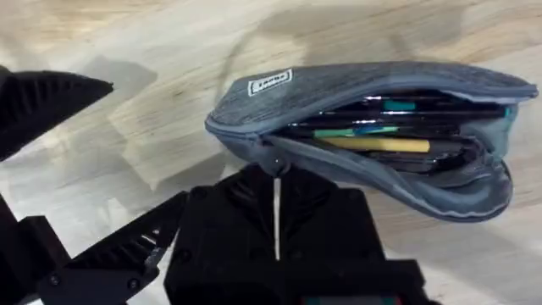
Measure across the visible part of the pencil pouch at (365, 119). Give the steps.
Actual size ≈ 22.4 cm
Edges: (231, 85), (504, 154)
Size in pixels = √((504 − 231)² + (154 − 85)²) = 282 px
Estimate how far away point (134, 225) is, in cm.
20.5
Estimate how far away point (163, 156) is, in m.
0.315
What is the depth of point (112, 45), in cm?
29.8
